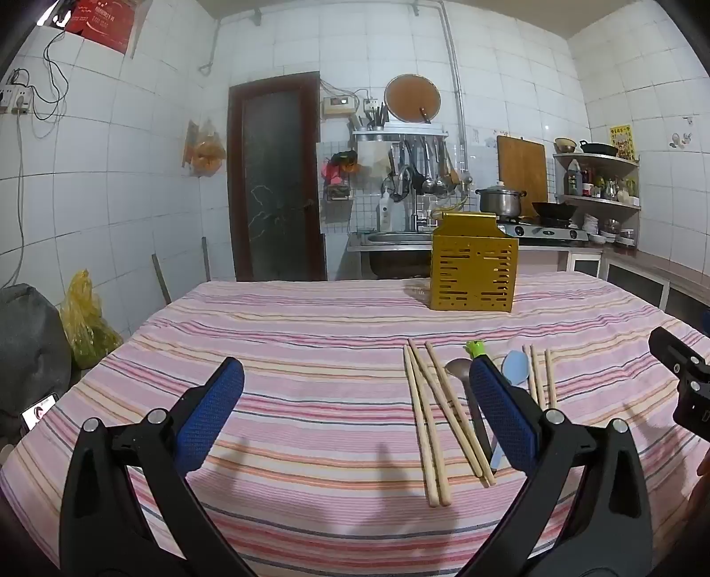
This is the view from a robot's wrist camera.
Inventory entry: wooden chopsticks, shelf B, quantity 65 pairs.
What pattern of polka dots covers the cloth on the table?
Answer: The tablecloth has stripes, not polka dots.
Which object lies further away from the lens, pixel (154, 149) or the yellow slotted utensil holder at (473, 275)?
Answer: Pixel (154, 149)
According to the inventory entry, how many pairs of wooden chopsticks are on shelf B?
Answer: The entry lists 65 pairs of wooden chopsticks.
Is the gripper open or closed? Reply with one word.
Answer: Open
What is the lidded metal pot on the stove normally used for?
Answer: Cooking food
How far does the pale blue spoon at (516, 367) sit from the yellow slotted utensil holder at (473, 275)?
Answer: 20.4 cm
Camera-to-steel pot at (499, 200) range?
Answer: 126.9 cm
